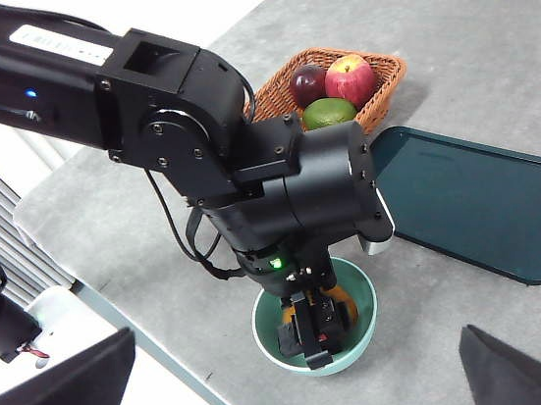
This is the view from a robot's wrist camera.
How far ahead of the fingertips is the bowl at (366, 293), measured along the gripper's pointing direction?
263 millimeters.
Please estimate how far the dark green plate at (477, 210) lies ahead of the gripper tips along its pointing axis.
360 millimeters.
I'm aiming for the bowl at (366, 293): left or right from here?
Right.
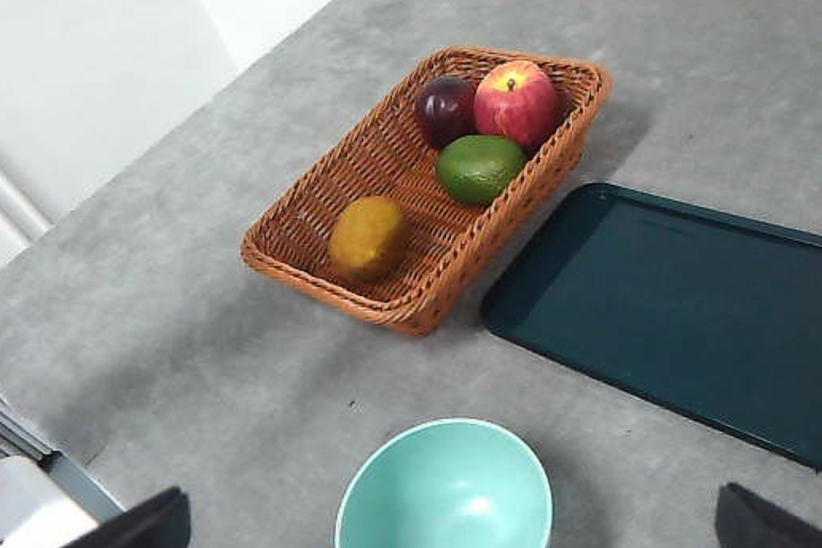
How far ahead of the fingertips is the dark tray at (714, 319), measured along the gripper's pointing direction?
336 millimeters.
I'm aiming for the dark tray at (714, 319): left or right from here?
Right.
